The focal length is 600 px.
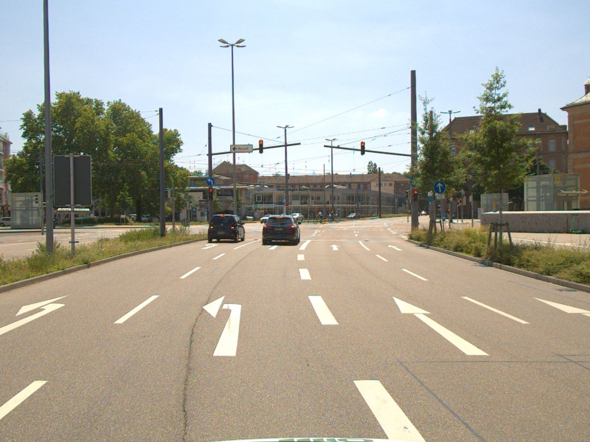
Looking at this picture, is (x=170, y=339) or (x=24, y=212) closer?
(x=170, y=339)

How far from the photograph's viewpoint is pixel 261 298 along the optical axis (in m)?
11.1

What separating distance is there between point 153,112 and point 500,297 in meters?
25.9

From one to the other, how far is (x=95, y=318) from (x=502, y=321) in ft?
20.3

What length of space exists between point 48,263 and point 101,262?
3.50m

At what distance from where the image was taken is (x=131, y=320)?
8.80 metres

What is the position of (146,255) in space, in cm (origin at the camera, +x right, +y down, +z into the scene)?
(-544, 120, 2181)

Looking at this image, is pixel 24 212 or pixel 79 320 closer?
pixel 79 320

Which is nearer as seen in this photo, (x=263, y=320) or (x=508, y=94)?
(x=263, y=320)

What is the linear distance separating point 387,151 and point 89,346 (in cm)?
3508

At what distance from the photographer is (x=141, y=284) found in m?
13.1

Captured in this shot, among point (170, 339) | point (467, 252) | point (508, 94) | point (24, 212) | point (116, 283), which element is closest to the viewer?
point (170, 339)

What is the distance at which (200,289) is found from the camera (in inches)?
492

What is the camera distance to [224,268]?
17011 mm

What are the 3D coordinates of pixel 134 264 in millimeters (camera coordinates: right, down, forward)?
(-4851, 1264, 18017)

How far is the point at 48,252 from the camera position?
1734 cm

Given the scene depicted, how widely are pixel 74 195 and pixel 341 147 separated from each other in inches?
925

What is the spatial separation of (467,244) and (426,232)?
466 inches

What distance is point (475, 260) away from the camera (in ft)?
67.7

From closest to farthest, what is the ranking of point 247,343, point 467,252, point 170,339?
point 247,343 → point 170,339 → point 467,252

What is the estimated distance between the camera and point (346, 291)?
12.2m

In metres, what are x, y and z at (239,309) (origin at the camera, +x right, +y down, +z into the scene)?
(-0.91, 1.40, 9.85)

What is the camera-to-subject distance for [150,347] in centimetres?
700
